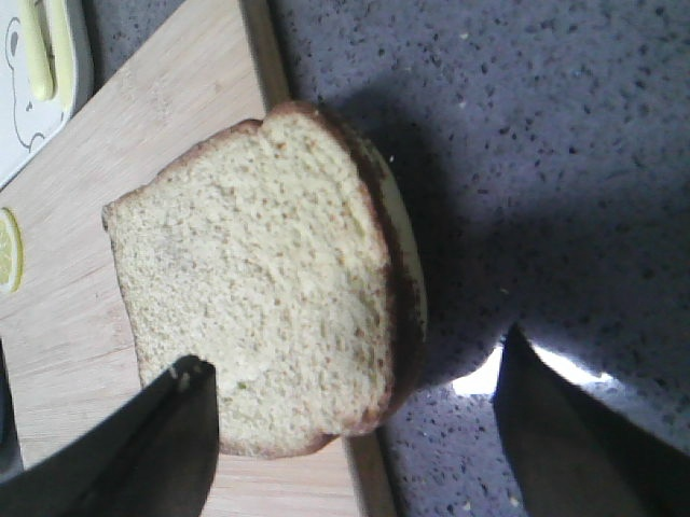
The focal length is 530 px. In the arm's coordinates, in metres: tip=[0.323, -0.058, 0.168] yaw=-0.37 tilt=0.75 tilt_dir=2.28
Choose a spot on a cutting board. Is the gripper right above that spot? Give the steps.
Cutting board: pixel (195, 80)
Where the gripper would land: (481, 341)
Error right in the image ~ -0.118 m
Error up in the image ~ 0.099 m
Image right, in the arm's axes = (cos(yaw), sin(yaw)) = (cos(-0.37), sin(-0.37)) = (0.932, -0.362)
Image up, in the arm's axes = (-sin(yaw), cos(yaw)) = (0.362, 0.932)
Move = error right * image right + error up * image up = -0.118 * (0.932, -0.362) + 0.099 * (0.362, 0.932) = (-0.074, 0.135) m
Target = tip + move = (0.323, -0.058) + (-0.074, 0.135) = (0.249, 0.077) m
Distance to move = sqrt((-0.074)**2 + 0.135**2) = 0.154 m
Lined up (within 0.02 m)? 0.154 >= 0.02, so no
